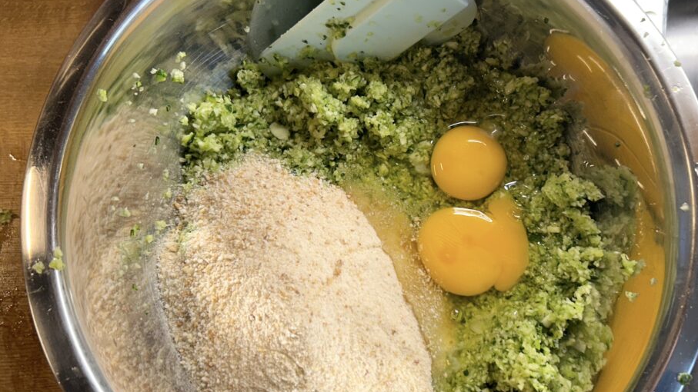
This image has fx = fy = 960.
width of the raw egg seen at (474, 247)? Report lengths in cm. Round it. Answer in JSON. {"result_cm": 5}
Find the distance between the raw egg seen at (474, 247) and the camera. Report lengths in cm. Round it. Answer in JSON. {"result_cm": 44}
